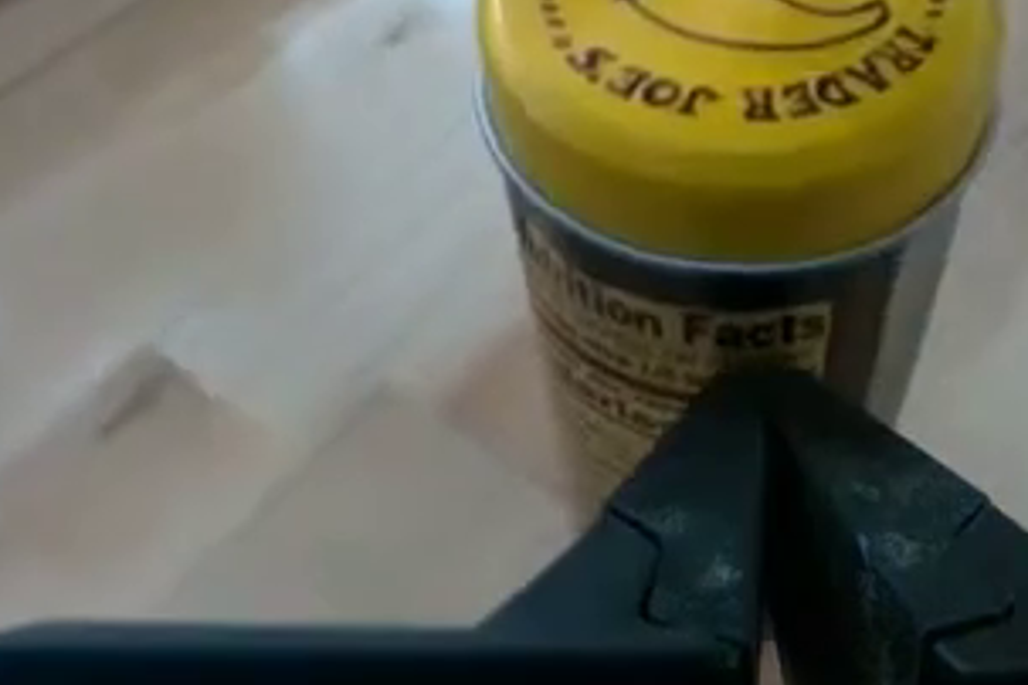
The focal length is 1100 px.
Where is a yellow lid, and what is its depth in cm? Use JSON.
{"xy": [744, 15], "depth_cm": 9.7}
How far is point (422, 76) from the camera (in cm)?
25.8
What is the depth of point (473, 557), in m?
0.181
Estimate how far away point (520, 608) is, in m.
0.061
